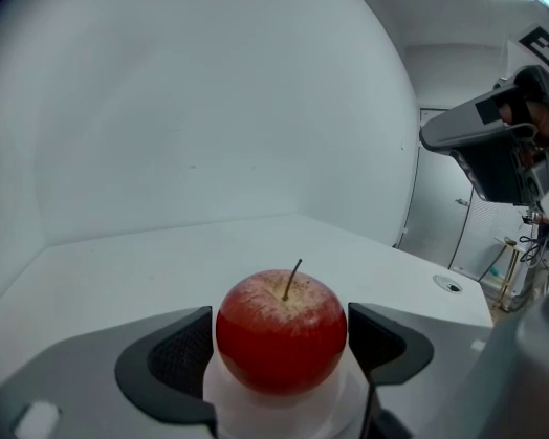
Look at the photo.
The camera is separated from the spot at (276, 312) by 7.0 cm.
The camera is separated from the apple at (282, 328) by 6.4 cm.
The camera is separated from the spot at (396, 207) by 146.8 cm.
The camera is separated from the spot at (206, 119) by 36.7 cm.
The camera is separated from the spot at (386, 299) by 18.4 cm.
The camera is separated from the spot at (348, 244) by 37.5 cm.
